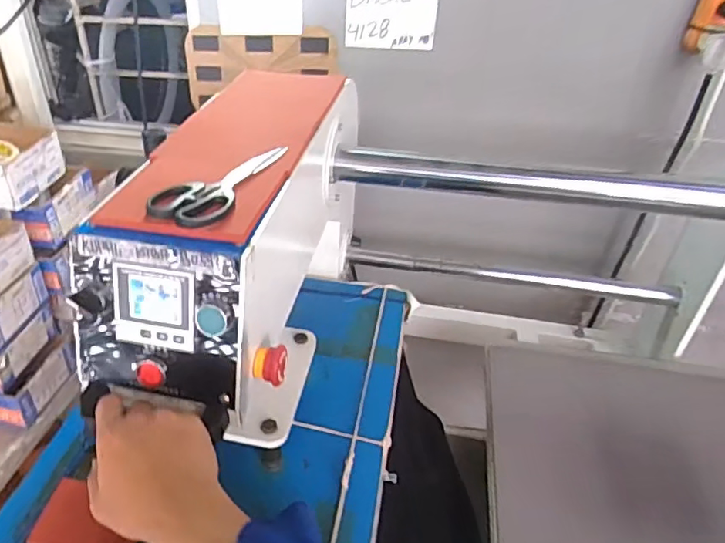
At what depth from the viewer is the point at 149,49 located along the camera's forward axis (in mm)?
1618

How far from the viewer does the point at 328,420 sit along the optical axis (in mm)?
726

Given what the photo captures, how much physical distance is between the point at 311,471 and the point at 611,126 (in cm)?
87.2

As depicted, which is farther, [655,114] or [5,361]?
[655,114]

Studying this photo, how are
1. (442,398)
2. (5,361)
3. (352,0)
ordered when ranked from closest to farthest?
(5,361) → (352,0) → (442,398)

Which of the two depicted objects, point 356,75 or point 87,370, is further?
point 356,75

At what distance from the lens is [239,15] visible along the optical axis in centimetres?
103.7

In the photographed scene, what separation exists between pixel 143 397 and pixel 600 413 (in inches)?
26.90

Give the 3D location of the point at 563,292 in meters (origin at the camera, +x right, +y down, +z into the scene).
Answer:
(0.435, 0.049, 1.285)

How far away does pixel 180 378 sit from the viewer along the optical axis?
0.475 meters

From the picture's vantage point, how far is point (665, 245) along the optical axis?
3.743 ft

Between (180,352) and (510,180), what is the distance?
103.9 cm

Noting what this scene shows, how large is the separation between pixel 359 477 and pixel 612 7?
3.006 ft

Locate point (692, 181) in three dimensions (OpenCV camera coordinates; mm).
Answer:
(539, -147, 997)

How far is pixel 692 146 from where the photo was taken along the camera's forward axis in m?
0.993

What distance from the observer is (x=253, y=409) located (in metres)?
0.638

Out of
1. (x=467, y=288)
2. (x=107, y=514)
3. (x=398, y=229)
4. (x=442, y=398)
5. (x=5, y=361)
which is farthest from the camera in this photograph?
(x=398, y=229)

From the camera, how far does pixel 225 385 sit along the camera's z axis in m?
0.477

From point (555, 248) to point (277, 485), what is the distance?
0.974 meters

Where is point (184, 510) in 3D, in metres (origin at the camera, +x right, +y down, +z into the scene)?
(-0.128, 0.171, 0.380)

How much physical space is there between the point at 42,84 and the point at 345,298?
35.58 inches

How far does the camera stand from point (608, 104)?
1.112m

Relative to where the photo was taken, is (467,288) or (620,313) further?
(467,288)
